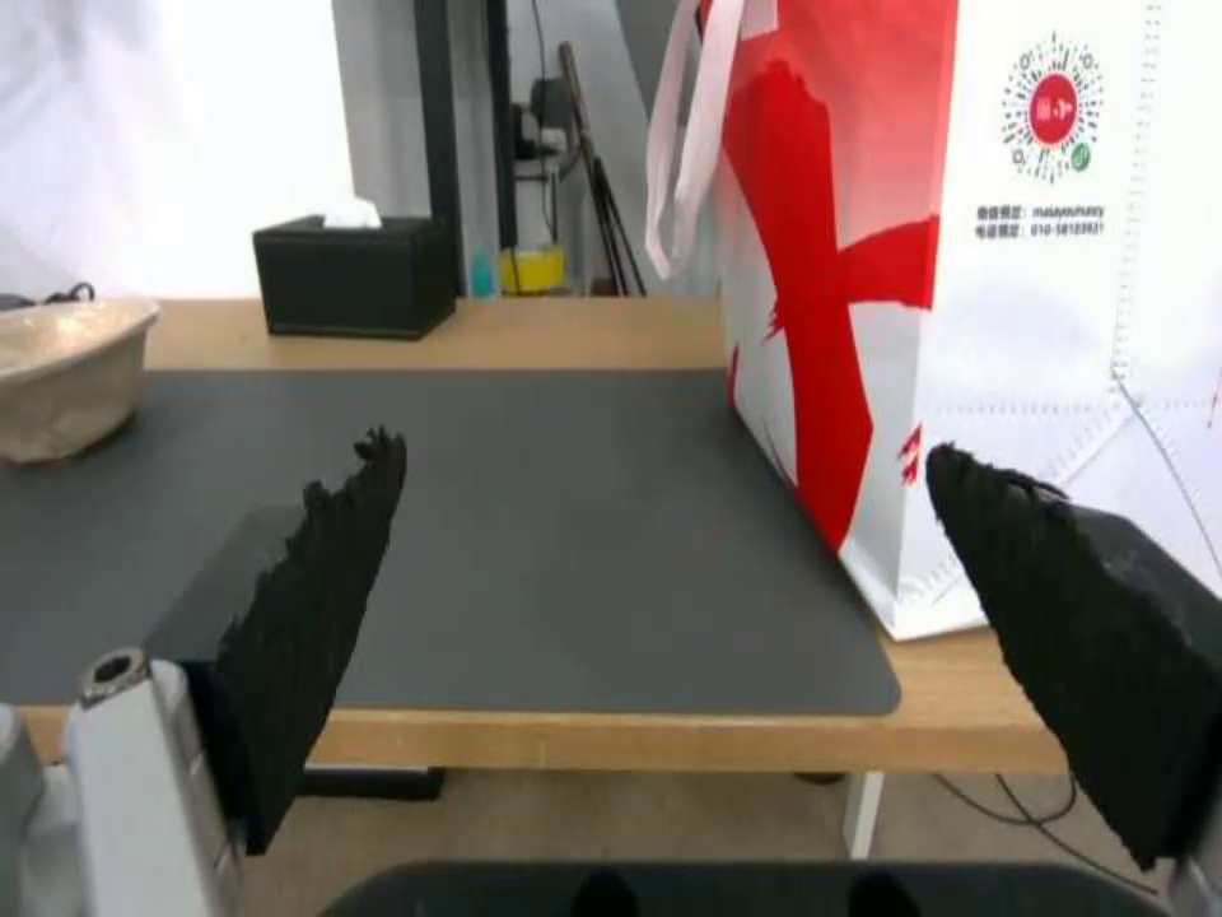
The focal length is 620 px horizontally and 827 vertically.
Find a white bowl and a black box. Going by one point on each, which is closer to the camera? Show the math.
White bowl: at (70, 354), depth ≈ 44.5 cm
Black box: at (329, 282), depth ≈ 72.5 cm
Compare the depths: 44.5 < 72.5
Answer: white bowl
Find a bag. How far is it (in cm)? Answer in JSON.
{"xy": [969, 189], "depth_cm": 26.8}
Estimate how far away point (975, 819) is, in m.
1.256
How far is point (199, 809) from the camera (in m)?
0.064
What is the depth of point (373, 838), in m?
1.222
